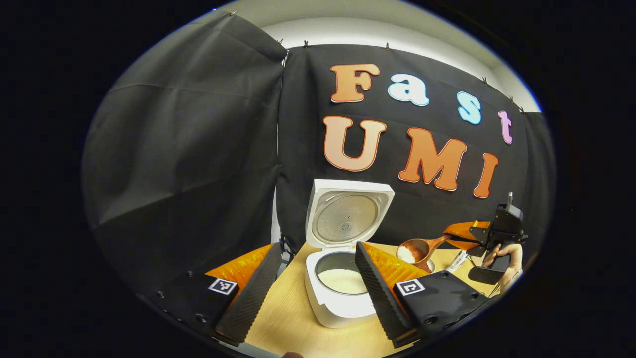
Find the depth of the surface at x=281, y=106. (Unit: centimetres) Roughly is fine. ~80 centimetres
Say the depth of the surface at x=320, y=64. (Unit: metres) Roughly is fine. ~0.66 metres
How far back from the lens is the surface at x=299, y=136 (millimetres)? ~839 millimetres
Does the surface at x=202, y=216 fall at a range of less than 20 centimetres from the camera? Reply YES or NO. NO
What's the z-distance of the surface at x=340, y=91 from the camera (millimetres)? ~672 millimetres
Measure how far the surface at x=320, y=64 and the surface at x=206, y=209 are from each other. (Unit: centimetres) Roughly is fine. ~98 centimetres
